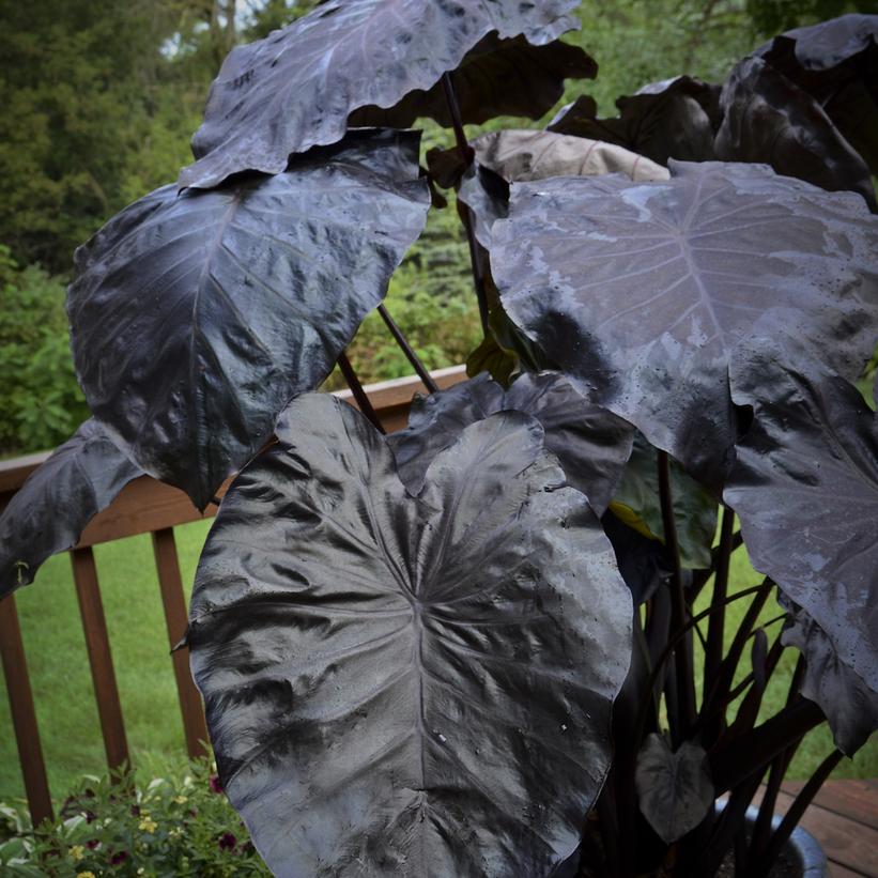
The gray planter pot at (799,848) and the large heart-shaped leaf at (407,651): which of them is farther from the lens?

the gray planter pot

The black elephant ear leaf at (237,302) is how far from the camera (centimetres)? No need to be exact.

approximately 155cm

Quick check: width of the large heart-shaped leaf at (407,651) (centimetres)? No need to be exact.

approximately 41cm

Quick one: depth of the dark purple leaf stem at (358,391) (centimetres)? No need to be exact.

approximately 187cm

